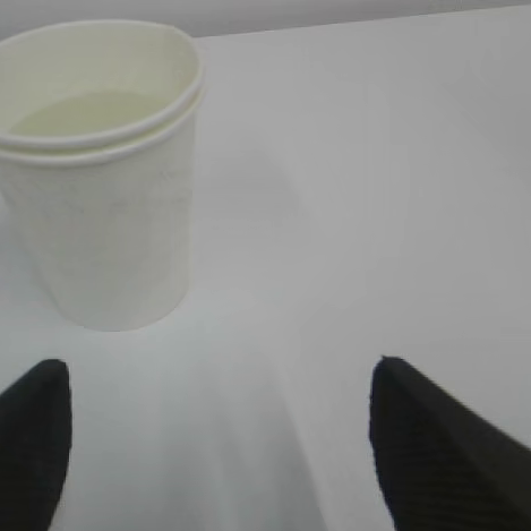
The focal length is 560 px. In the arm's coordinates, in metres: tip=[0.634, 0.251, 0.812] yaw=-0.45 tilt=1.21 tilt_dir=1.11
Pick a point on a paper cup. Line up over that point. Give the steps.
Paper cup: pixel (99, 200)
Spot straight below the gripper: (215, 508)
Error right in the image ≈ -0.033 m
Error up in the image ≈ 0.052 m
Image right, in the arm's axes = (cos(yaw), sin(yaw)) = (cos(-0.45), sin(-0.45)) = (0.900, -0.435)
Image up, in the arm's axes = (-sin(yaw), cos(yaw)) = (0.435, 0.900)
Move = error right × image right + error up × image up = -0.033 × (0.900, -0.435) + 0.052 × (0.435, 0.900) = (-0.007, 0.061) m
Goal = tip + move = (0.634, 0.251) + (-0.007, 0.061) = (0.627, 0.312) m
Distance to move = √((-0.007)² + 0.061²) = 0.061 m
Lined up already (within 0.02 m)? 0.061 ≥ 0.02, so no
